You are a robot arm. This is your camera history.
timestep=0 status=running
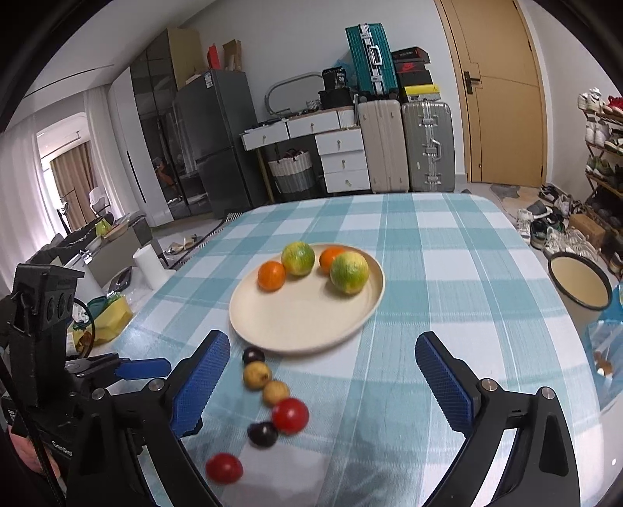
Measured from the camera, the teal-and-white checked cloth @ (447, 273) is 336 mm away.
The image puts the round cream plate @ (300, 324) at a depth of 312 mm.
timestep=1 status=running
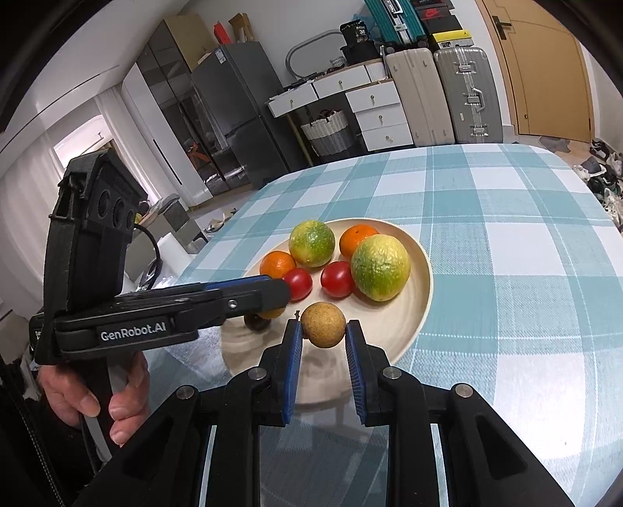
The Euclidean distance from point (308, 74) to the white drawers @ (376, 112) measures 1143 mm.
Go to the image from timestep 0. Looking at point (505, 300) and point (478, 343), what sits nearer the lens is point (478, 343).
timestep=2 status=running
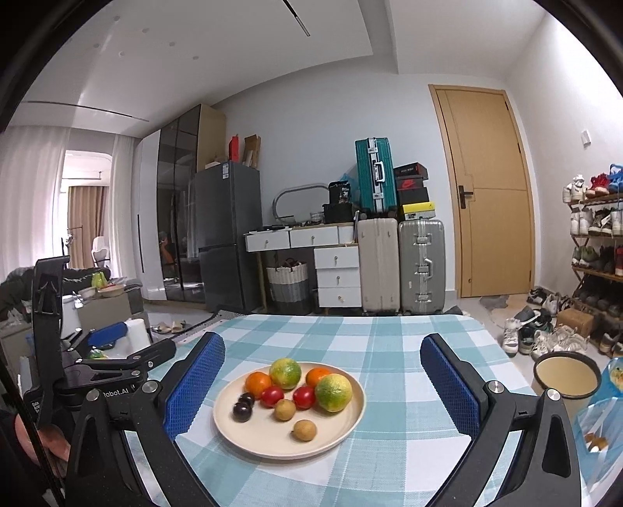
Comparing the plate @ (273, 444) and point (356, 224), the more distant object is point (356, 224).
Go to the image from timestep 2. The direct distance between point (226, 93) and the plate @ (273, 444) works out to 4297 mm.
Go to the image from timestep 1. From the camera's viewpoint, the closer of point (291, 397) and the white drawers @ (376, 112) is point (291, 397).
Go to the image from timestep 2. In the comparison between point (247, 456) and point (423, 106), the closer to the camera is point (247, 456).
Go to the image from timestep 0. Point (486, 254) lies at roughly 345 mm from the camera.
